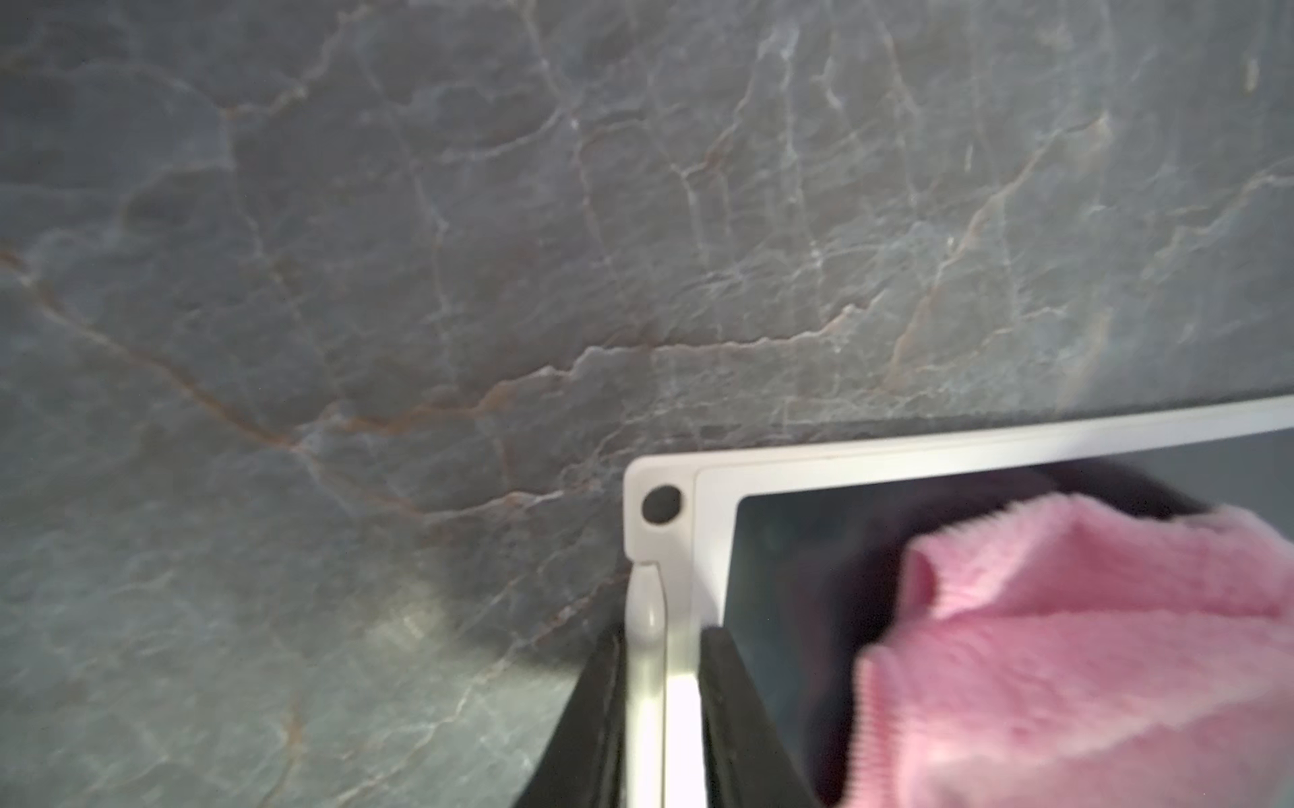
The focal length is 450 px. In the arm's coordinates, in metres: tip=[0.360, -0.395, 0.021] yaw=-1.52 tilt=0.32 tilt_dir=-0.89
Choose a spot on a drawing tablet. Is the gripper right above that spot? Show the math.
Drawing tablet: pixel (710, 552)
Going straight down, the gripper lands at: (648, 654)
Gap right in the picture ≈ 0.012 m
Gap up in the picture ≈ 0.022 m
Picture right, in the arm's axes = (cos(yaw), sin(yaw)) = (cos(-1.52), sin(-1.52)) = (0.051, -0.999)
Picture up, in the arm's axes = (-sin(yaw), cos(yaw)) = (0.999, 0.051)
Move = gap right × picture right + gap up × picture up = 0.012 × (0.051, -0.999) + 0.022 × (0.999, 0.051) = (0.023, -0.011) m
Goal = tip + move = (0.360, -0.395) + (0.023, -0.011) = (0.383, -0.406) m
Distance to move = √(0.023² + (-0.011)²) = 0.025 m
Lined up (within 0.02 m)? 0.025 ≥ 0.02, so no
